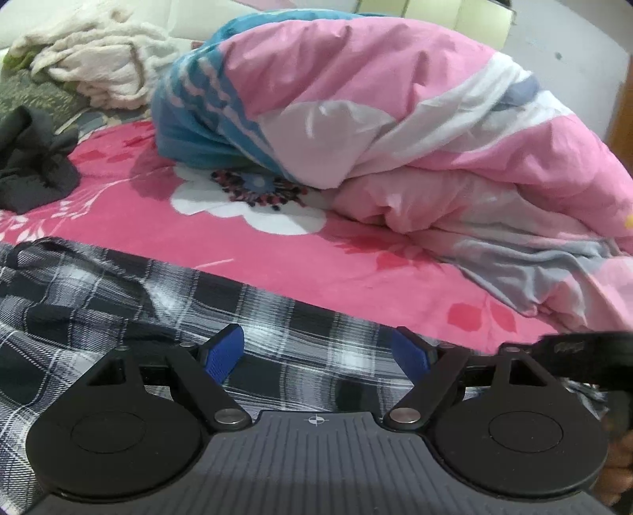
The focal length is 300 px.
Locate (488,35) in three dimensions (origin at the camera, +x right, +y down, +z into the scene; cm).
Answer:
(110.6, -145.5, 125.4)

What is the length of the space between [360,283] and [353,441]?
0.748 feet

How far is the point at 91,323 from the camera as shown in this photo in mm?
124

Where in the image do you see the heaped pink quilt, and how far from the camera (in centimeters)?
(415,130), 25.0 centimeters

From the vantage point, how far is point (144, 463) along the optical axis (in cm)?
4.1

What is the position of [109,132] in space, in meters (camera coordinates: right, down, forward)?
(-0.393, -0.243, 0.419)

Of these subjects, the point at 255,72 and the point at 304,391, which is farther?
the point at 255,72

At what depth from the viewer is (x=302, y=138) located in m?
0.285

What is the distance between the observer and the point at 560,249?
0.953 feet

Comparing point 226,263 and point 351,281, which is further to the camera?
point 351,281

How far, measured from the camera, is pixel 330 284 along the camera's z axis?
266mm

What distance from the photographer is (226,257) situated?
10.01 inches

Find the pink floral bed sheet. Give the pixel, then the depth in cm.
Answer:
(277, 261), 27.2 cm

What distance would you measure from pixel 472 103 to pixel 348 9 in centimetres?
196.0

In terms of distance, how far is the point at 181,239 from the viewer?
251 millimetres

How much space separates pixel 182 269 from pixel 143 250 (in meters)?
0.082

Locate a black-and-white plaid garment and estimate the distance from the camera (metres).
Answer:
(119,300), 0.146 metres

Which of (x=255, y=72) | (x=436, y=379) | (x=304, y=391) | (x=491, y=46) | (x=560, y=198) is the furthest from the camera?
(x=491, y=46)

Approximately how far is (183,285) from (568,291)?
1.392ft

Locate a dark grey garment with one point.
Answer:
[32,159]

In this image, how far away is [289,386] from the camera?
0.160 m
